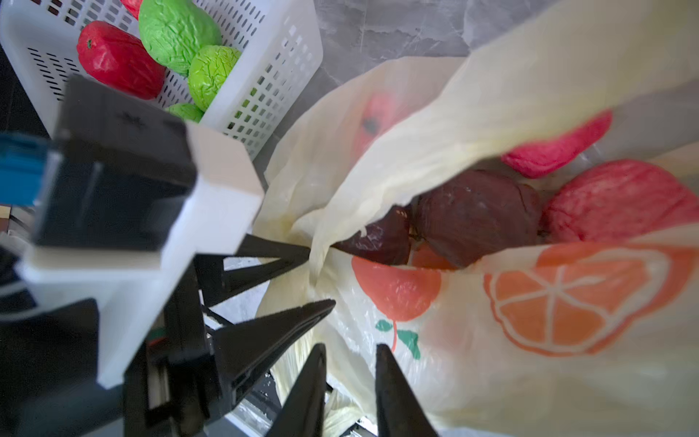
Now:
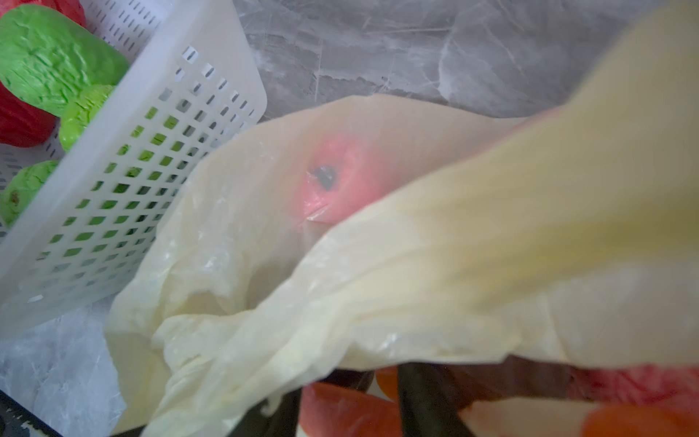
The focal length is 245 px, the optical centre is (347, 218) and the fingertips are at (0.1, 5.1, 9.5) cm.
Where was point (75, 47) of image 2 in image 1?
[190, 18]
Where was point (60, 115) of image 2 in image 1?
[181, 70]
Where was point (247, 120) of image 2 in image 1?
[308, 70]
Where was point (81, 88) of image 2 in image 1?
[193, 49]
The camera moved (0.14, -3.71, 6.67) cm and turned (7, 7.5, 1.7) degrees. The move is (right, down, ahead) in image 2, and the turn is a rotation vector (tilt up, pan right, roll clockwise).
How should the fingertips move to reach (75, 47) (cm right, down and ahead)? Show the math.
In image 1: (190, 18)
Lens distortion: small
Without the rotation = (190, 18) rotated by (-7, -7.5, -1.7) degrees = (152, 53)
Shift in x = 152 - 75 = 77 px
Pixels from centre = 152 - 347 = -195 px
Depth = (focal length * move right - pixels from centre * move ahead) / shift = (245 * 0.14 - (-195) * 6.67) / 77 = (34.3 - (-1300.65)) / 77 = 1334.95 / 77 = 17.3 cm
Right of the camera: about -19.2 cm
Down from the camera: about -11.3 cm
Offset = (right, down, depth) - fingertips = (-19.2, -11.3, 17.3) - (0.1, 5.1, 9.5) = (-19.3, -16.4, 7.8) cm
Between the fingers? no
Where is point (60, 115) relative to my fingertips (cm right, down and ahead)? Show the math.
In image 1: (181, 70)
Lens distortion: small
Without the rotation = (181, 70) rotated by (-7, -7.5, -1.7) degrees = (139, 101)
Shift in x = 139 - 60 = 79 px
Pixels from centre = 139 - 347 = -208 px
Depth = (focal length * move right - pixels from centre * move ahead) / shift = (245 * 0.14 - (-208) * 6.67) / 79 = (34.3 - (-1387.36)) / 79 = 1421.66 / 79 = 18.0 cm
Right of the camera: about -21.1 cm
Down from the camera: about -7.0 cm
Offset = (right, down, depth) - fingertips = (-21.1, -7.0, 18.0) - (0.1, 5.1, 9.5) = (-21.2, -12.1, 8.5) cm
Between the fingers? no
